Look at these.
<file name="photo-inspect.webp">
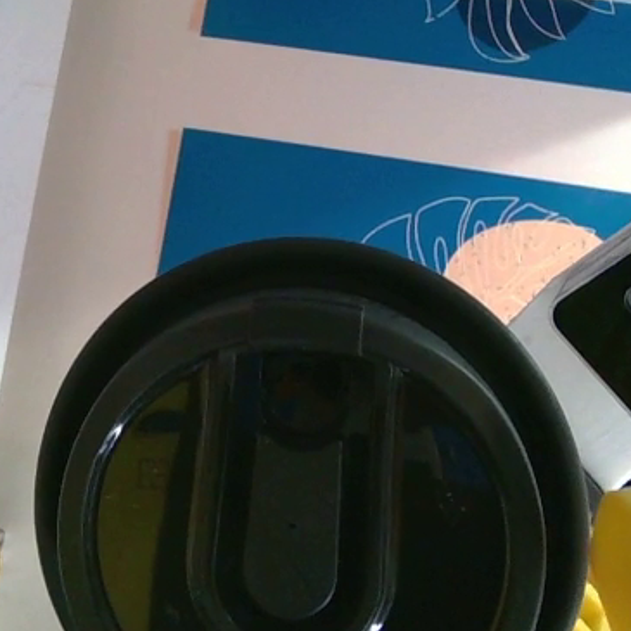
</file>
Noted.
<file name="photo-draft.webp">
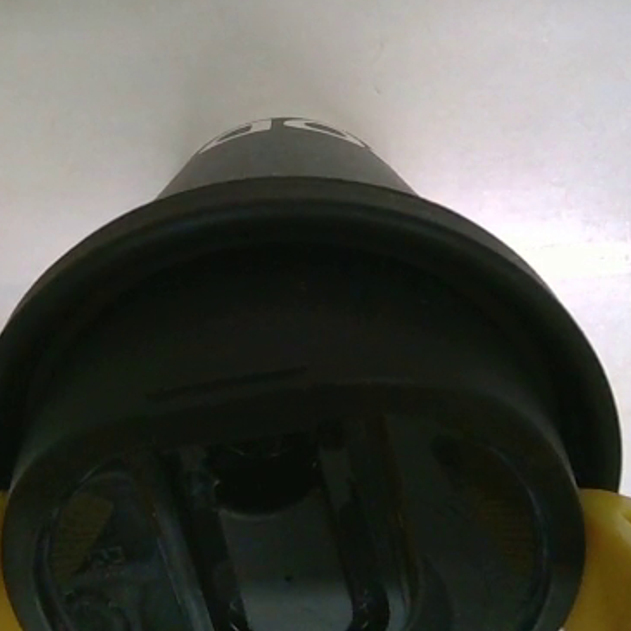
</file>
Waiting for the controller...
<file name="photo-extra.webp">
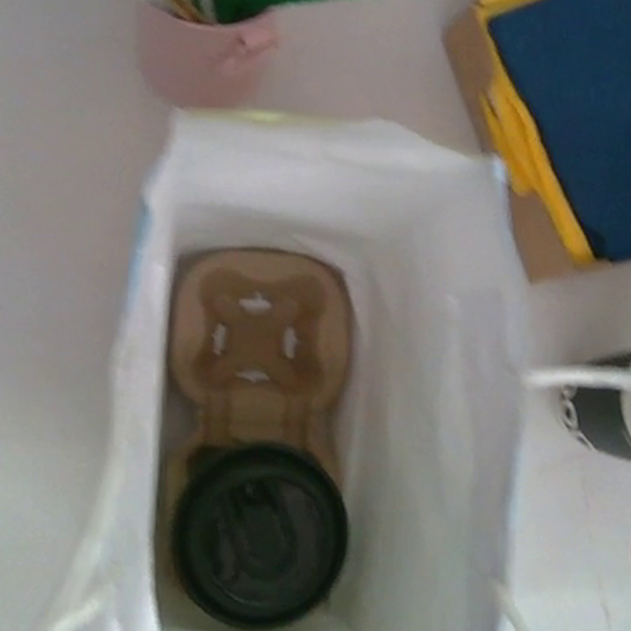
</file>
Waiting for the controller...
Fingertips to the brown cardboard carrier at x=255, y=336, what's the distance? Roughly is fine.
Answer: approx 37 centimetres
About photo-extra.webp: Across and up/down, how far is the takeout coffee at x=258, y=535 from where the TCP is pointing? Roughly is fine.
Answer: 1 centimetre to the left and 18 centimetres down to line up with the takeout coffee at x=258, y=535.
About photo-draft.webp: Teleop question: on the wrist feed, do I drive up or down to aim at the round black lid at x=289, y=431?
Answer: Move up in the image.
